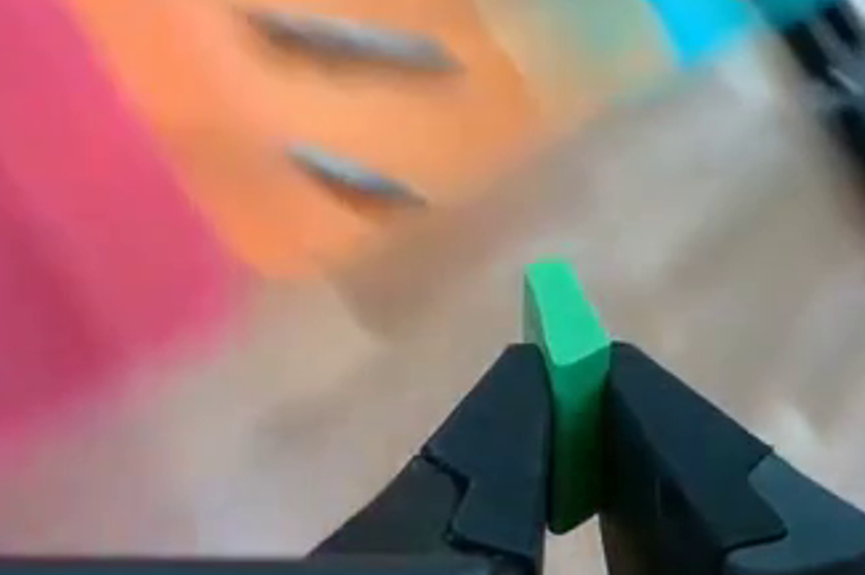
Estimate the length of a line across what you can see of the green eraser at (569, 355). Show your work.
True span ≈ 3.1 cm
Opposite edges: (557, 260), (591, 514)
Apparent span = √((591 - 557)² + (514 - 260)²) = 256 px
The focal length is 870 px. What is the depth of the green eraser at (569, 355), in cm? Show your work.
Distance = focal length · true span / apparent span = 870 · 3.1 / 256 = 10.5 cm
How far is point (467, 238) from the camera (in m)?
0.34
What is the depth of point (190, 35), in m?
0.30
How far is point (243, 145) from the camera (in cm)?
29.2
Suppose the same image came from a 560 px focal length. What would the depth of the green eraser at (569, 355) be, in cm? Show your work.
Distance = focal length · true span / apparent span = 560 · 3.1 / 256 = 6.8 cm
